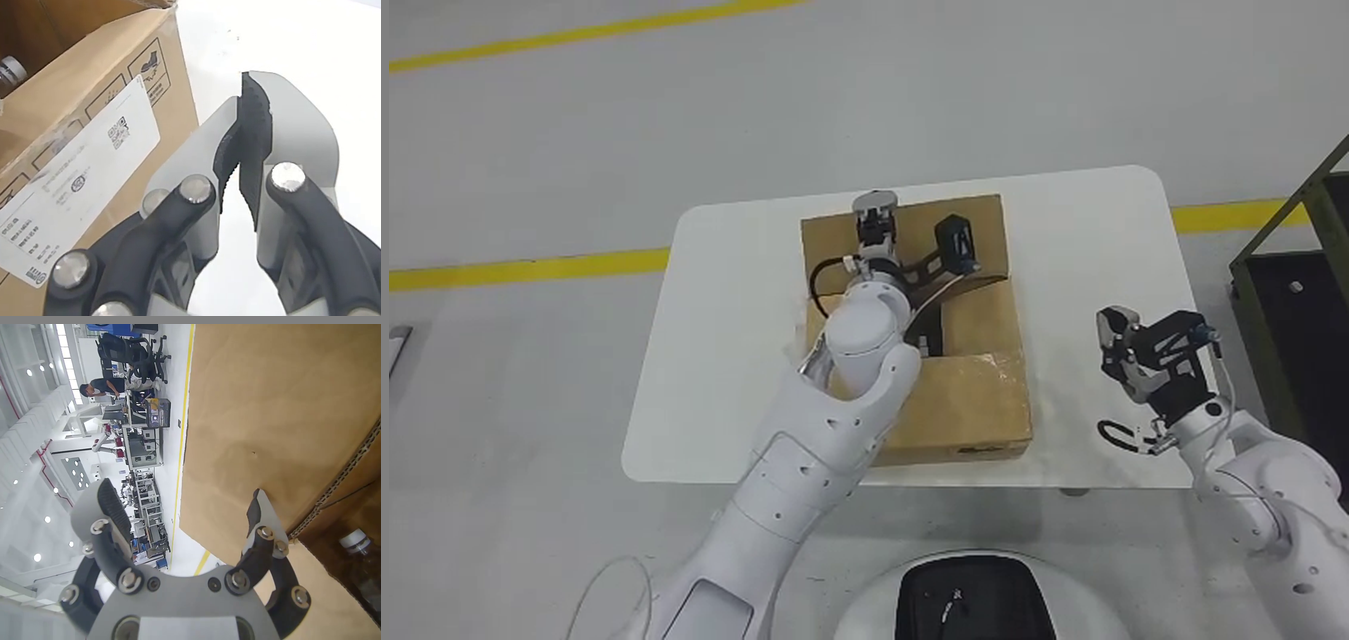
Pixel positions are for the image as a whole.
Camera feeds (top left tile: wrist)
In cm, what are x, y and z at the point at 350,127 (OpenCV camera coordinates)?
(16.8, -2.9, 34.0)

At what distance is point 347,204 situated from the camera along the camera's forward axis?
11.88 inches

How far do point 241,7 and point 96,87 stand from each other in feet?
1.125

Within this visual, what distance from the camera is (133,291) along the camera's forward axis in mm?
71

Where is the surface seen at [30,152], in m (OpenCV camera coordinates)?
(-0.084, -0.003, 0.194)

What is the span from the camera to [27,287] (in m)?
0.235

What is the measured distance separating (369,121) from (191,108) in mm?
193

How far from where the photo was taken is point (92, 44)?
236 mm

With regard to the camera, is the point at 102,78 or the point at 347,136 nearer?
the point at 102,78

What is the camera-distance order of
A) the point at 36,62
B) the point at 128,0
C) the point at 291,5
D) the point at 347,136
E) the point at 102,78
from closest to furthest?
1. the point at 102,78
2. the point at 128,0
3. the point at 347,136
4. the point at 36,62
5. the point at 291,5

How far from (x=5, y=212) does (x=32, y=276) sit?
58 mm

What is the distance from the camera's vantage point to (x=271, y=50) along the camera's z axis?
1.369 ft

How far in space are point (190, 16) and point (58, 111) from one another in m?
0.333

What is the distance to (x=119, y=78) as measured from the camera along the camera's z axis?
0.223m

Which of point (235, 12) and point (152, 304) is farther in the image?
point (235, 12)

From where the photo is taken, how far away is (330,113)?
0.354 metres

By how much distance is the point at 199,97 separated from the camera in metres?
0.394
